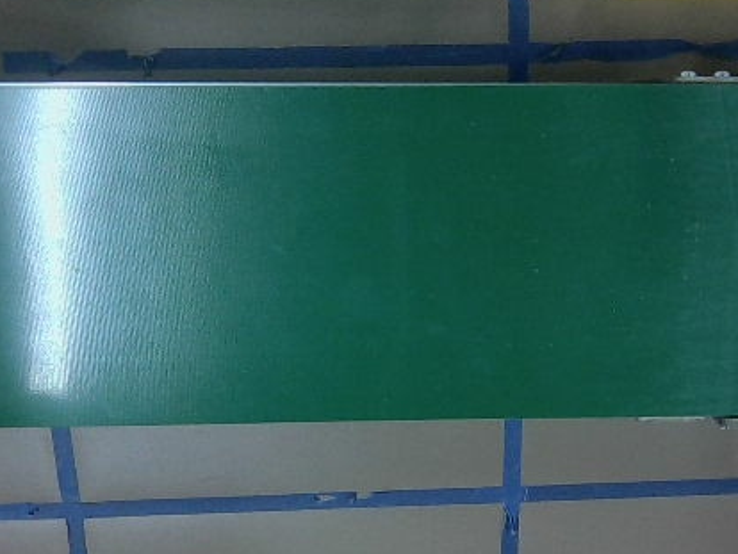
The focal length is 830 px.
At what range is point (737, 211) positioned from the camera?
0.353m

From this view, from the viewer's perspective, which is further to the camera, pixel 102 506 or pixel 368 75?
pixel 102 506

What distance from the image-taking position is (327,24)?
1.345 feet

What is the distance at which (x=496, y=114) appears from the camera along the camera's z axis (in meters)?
0.348

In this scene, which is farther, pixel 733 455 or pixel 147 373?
pixel 733 455

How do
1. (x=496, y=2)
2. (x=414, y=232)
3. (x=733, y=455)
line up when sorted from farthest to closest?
1. (x=733, y=455)
2. (x=496, y=2)
3. (x=414, y=232)

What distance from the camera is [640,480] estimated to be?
1.508 ft

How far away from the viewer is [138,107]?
35.4cm

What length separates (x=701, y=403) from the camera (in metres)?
0.372

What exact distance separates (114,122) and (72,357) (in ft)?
0.346

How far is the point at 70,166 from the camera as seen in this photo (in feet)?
1.185

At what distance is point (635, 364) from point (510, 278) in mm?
71

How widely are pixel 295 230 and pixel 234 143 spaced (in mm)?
44

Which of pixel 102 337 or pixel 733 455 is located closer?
pixel 102 337

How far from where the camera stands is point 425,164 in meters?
0.355

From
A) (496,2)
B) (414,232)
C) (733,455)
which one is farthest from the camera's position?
(733,455)

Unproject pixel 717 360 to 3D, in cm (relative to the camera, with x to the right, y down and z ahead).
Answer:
(16.0, 3.8, 36.8)

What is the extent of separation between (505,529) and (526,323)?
0.161 metres

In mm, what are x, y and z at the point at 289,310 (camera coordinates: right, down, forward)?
(-35, 15, 372)

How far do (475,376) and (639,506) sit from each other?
0.541 feet

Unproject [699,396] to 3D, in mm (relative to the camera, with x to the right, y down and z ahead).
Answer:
(153, 55, 371)

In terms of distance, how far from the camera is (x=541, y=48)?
408 mm

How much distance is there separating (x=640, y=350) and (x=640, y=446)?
111mm
